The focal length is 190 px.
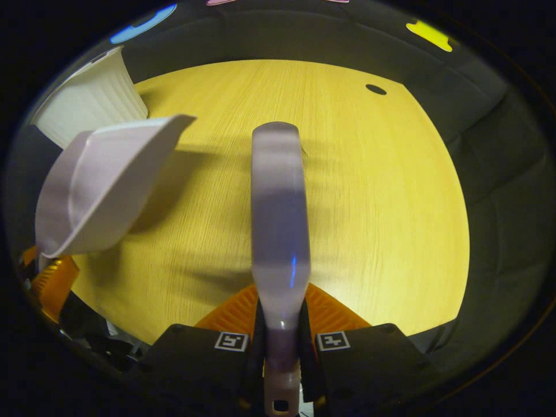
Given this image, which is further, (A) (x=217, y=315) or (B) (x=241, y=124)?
(B) (x=241, y=124)

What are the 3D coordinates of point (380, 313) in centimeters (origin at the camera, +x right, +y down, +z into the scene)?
(10.3, 11.9, 13.6)

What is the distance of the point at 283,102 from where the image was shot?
0.750 ft

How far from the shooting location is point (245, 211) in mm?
174

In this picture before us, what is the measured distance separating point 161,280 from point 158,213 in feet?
0.270

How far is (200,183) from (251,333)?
0.550 feet

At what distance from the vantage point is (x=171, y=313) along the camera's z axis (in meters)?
0.139

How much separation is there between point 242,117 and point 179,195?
0.460 ft

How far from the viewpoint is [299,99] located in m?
0.231

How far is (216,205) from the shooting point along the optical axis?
17.6 centimetres

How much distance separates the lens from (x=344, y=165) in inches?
7.48

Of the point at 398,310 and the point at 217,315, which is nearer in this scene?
the point at 217,315

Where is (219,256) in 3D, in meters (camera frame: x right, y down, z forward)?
(-0.055, 0.050, 0.160)

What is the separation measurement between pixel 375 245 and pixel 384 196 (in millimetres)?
62

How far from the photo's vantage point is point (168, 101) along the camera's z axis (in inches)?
9.81

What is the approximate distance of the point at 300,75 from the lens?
26.3cm

